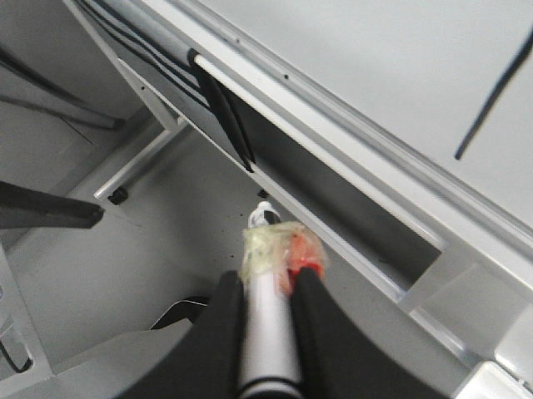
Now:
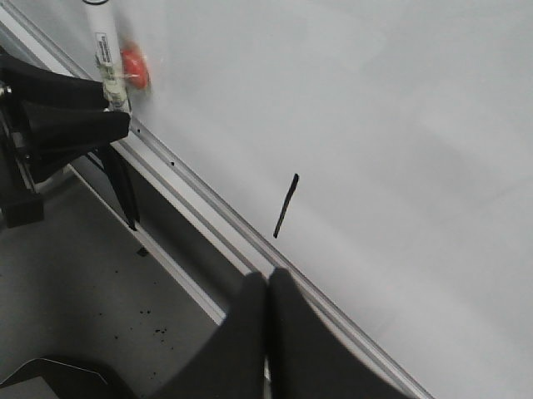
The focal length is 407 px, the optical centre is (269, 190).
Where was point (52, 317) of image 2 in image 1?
[190, 260]
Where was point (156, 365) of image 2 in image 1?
hidden
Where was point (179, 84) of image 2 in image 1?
out of view
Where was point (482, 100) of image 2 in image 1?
out of view
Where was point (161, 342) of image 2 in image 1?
hidden
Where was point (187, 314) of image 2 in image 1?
hidden
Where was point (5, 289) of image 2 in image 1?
[146, 237]
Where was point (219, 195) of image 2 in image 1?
[358, 110]
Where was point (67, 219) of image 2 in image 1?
[188, 167]
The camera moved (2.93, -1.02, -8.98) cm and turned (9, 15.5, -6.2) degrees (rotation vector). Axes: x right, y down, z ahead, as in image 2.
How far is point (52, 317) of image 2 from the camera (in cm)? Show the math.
Match in image 1: (190, 260)
Lens distortion: small
With the camera's turn undone = (190, 260) rotated by (-9, -15.5, 6.2) degrees = (48, 322)
Parallax in y = 322 - 317 = 5 px, too small to triangulate
Depth by eye ≈ 107.2 cm
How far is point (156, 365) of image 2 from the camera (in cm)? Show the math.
Match in image 1: hidden, so can't triangulate
Depth by eye ≈ 103.8 cm
